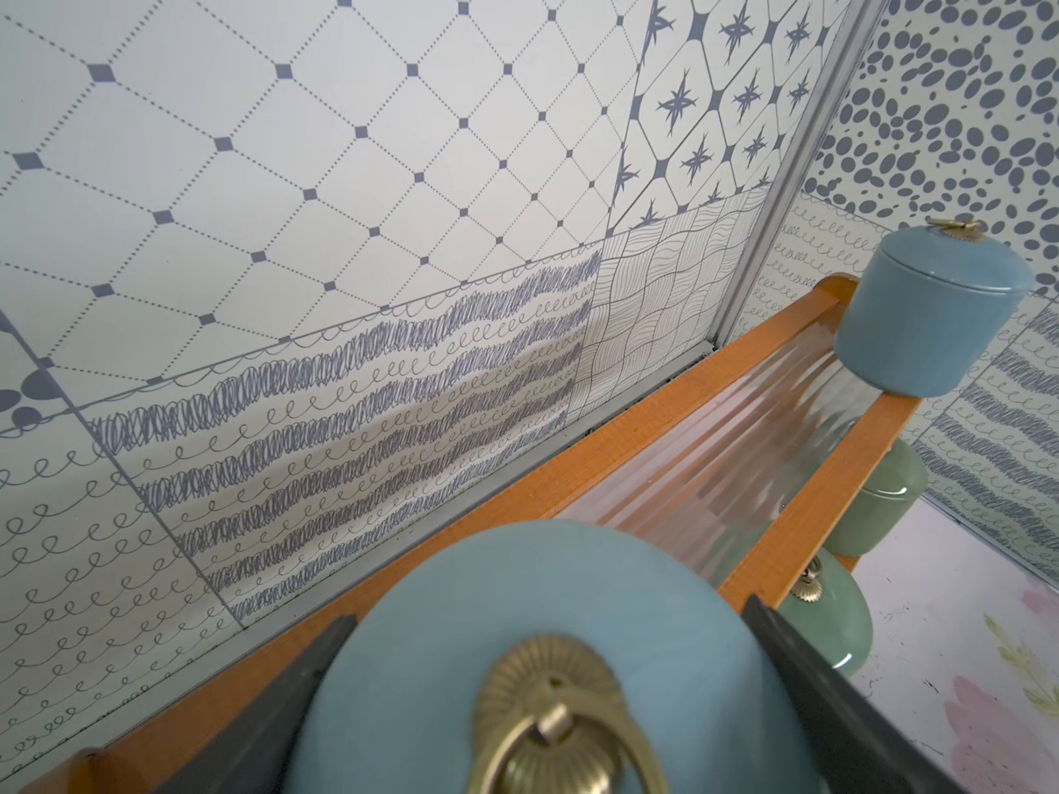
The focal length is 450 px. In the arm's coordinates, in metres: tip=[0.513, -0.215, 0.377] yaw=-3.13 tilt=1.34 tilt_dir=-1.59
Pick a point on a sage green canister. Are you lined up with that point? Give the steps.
Sage green canister: at (893, 489)
Going straight down, the gripper lands at: (551, 638)
Offset right in the image ≈ 0.254 m
Offset up in the image ≈ 0.151 m
Image right, in the arm's axes = (cos(yaw), sin(yaw)) = (cos(-3.13), sin(-3.13)) = (-1.000, -0.012)
Image up, in the arm's axes = (-sin(yaw), cos(yaw)) = (0.012, -1.000)
Move = offset right * image right + offset up * image up = 0.254 * (-1.000, -0.012) + 0.151 * (0.012, -1.000) = (-0.252, -0.154) m
Goal = tip + move = (0.513, -0.215) + (-0.252, -0.154) = (0.261, -0.369) m
Distance to move = sqrt((-0.252)^2 + (-0.154)^2) = 0.295 m
Lined up (within 0.02 m)? 0.295 >= 0.02, so no
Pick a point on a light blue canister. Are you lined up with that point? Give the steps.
Light blue canister: at (946, 282)
Going straight down, the gripper lands at: (551, 638)
Offset right in the image ≈ 0.214 m
Offset up in the image ≈ 0.176 m
Image right, in the arm's axes = (cos(yaw), sin(yaw)) = (cos(-3.13), sin(-3.13)) = (-1.000, -0.012)
Image up, in the arm's axes = (-sin(yaw), cos(yaw)) = (0.012, -1.000)
Move = offset right * image right + offset up * image up = 0.214 * (-1.000, -0.012) + 0.176 * (0.012, -1.000) = (-0.212, -0.179) m
Goal = tip + move = (0.513, -0.215) + (-0.212, -0.179) = (0.301, -0.394) m
Distance to move = sqrt((-0.212)^2 + (-0.179)^2) = 0.277 m
Lined up (within 0.02 m)? 0.277 >= 0.02, so no
